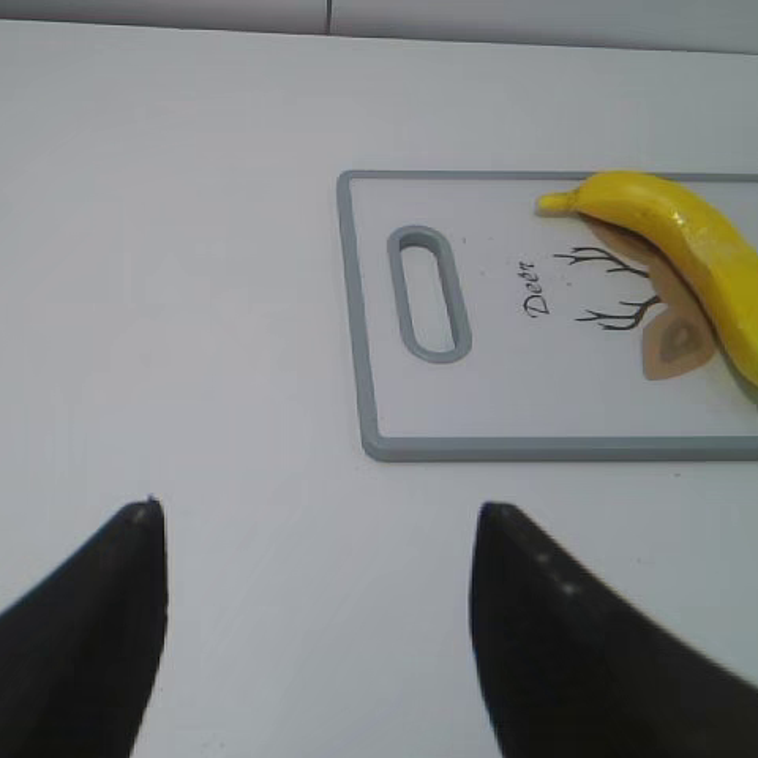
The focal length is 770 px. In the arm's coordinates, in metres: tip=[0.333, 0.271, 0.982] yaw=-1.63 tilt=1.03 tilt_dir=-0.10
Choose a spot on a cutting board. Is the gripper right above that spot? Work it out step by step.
Cutting board: at (428, 442)
Spot straight below the gripper: below the picture
Error right in the picture ≈ 0.075 m
Error up in the picture ≈ 0.161 m
Picture right, in the arm's axes = (cos(yaw), sin(yaw)) = (cos(-1.63), sin(-1.63)) = (-0.059, -0.998)
Picture up, in the arm's axes = (-sin(yaw), cos(yaw)) = (0.998, -0.059)
Move = error right × picture right + error up × picture up = 0.075 × (-0.059, -0.998) + 0.161 × (0.998, -0.059) = (0.156, -0.084) m
Goal = tip + move = (0.333, 0.271) + (0.156, -0.084) = (0.489, 0.187) m
Length of the move = √(0.156² + (-0.084)²) = 0.177 m
Lined up (within 0.02 m)? 0.177 ≥ 0.02, so no
